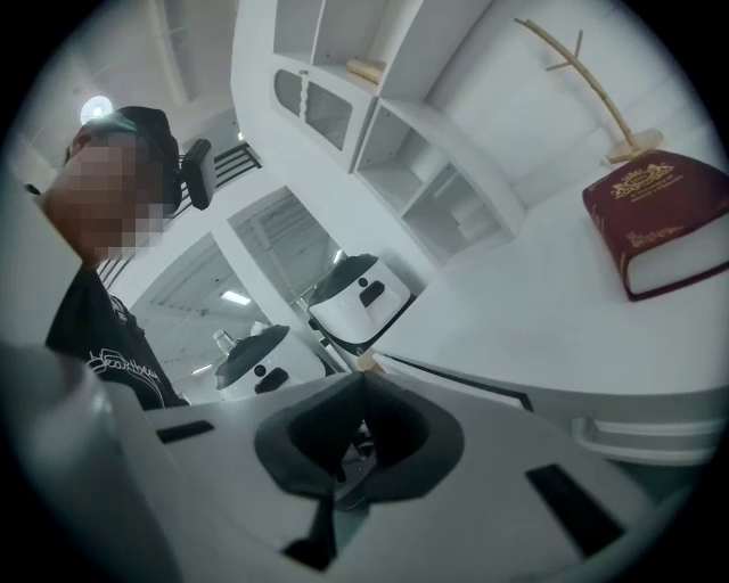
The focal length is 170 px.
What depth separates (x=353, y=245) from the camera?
1466mm

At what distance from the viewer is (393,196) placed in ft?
1.865

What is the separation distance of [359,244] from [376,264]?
0.478 m

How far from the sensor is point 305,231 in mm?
3002

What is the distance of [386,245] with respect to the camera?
44.49 inches

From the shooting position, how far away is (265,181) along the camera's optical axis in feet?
5.355

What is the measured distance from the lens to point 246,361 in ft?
2.147

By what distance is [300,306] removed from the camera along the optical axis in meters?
5.143

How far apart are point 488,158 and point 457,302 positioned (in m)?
0.461

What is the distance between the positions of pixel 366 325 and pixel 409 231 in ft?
1.609

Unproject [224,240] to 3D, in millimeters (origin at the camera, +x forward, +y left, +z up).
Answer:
(1403, 1390, 488)

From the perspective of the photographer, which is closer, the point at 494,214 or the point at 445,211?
the point at 494,214

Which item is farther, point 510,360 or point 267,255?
point 267,255

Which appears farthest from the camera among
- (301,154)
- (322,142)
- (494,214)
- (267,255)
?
(267,255)

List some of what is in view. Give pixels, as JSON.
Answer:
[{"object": "thin wooden branch stand", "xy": [591, 81]}]

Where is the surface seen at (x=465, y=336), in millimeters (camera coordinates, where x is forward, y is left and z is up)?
(222, -144, -67)

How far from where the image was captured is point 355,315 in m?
0.848

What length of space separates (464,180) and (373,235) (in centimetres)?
72.5
